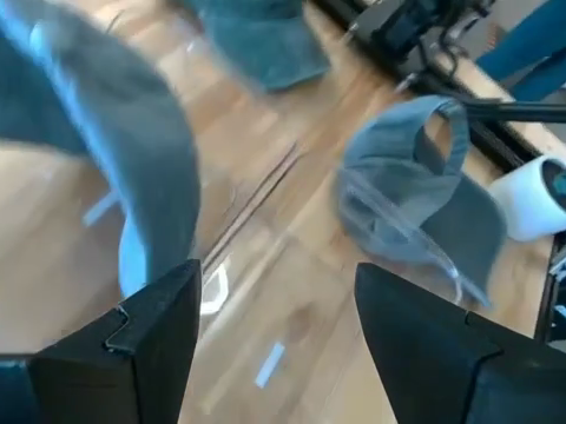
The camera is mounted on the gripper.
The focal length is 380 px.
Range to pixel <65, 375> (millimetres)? 38 millimetres
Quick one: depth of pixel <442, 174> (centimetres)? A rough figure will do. 44 centimetres
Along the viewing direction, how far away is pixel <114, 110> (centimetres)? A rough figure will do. 16 centimetres
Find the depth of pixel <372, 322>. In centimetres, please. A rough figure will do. 10 centimetres
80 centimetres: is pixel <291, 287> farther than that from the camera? no
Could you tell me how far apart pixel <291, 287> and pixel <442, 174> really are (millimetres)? 216 millimetres
